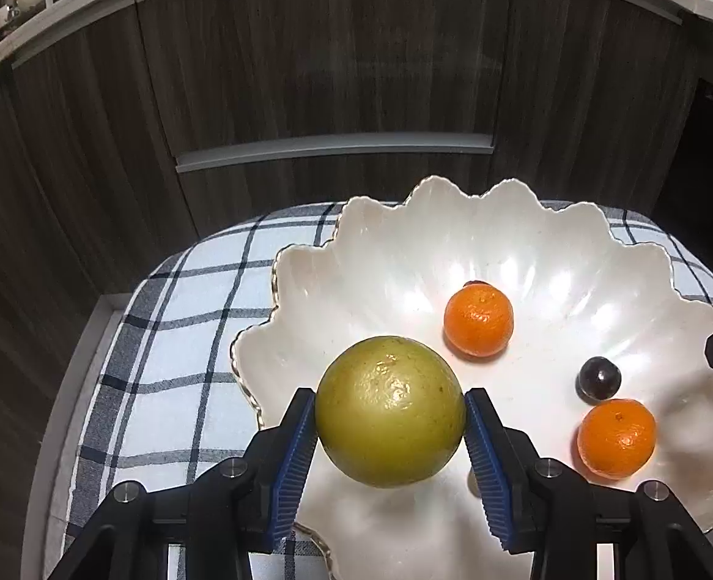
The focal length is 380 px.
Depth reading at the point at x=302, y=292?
That's 213 millimetres.

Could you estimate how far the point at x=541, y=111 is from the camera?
The point at x=541, y=111 sits about 548 millimetres away.

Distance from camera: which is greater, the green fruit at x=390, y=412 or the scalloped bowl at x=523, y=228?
The farther one is the scalloped bowl.

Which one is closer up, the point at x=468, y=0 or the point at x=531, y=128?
The point at x=468, y=0, it seems.

